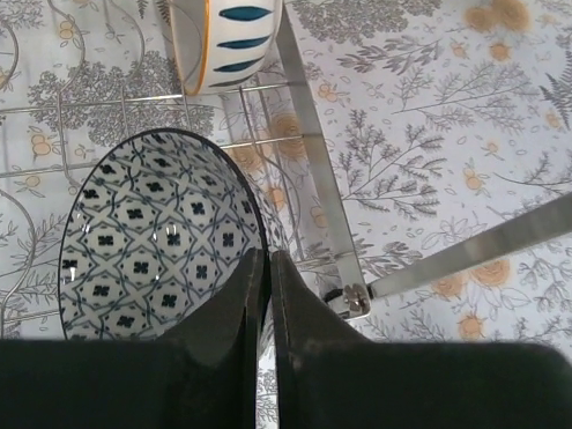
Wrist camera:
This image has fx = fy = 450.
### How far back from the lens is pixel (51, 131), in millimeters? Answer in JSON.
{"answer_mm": 306}

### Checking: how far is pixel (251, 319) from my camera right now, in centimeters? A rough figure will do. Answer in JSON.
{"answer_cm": 9}

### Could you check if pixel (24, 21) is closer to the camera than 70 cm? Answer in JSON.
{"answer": true}

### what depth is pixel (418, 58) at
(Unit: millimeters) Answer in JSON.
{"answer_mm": 400}

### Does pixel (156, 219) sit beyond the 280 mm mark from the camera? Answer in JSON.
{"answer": false}

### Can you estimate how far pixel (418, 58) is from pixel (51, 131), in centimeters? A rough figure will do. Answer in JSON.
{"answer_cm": 31}

